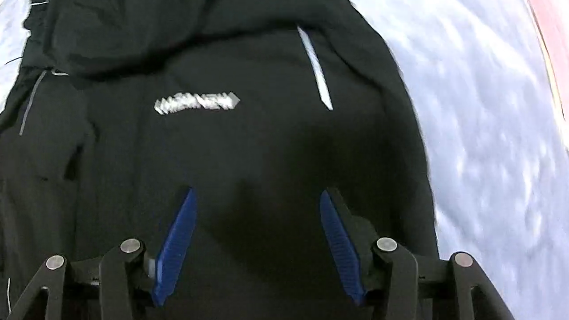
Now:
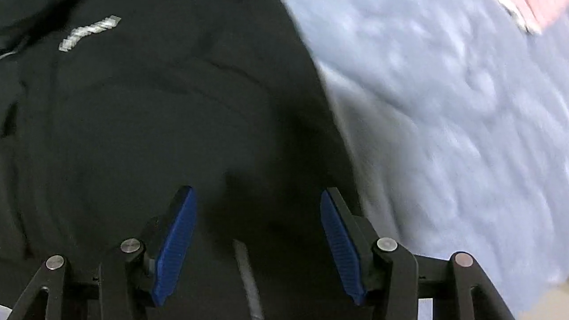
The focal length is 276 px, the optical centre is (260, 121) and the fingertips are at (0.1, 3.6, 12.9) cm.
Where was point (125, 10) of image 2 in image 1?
[245, 90]
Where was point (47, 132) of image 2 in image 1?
[131, 203]
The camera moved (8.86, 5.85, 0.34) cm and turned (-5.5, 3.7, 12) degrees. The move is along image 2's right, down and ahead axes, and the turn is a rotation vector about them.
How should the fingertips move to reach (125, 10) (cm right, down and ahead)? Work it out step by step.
Match in image 1: (245, 90)
Lens distortion: too large to triangulate
Depth ≈ 20.7 cm
Right of the camera ≈ -11.8 cm
Down from the camera ≈ -9.7 cm
Offset = (right, down, depth) - fingertips = (-11.8, -9.7, 20.7) - (0.1, 3.6, 12.9) = (-11.9, -13.3, 7.8) cm
Would closing now pinch that exact spot? no
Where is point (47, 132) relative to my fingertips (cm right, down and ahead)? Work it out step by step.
Match in image 1: (131, 203)
Lens distortion: too large to triangulate
Depth ≈ 19.4 cm
Right of the camera ≈ -19.2 cm
Down from the camera ≈ 0.9 cm
Offset = (right, down, depth) - fingertips = (-19.2, 0.9, 19.4) - (0.1, 3.6, 12.9) = (-19.3, -2.7, 6.5) cm
Would closing now pinch that exact spot? no
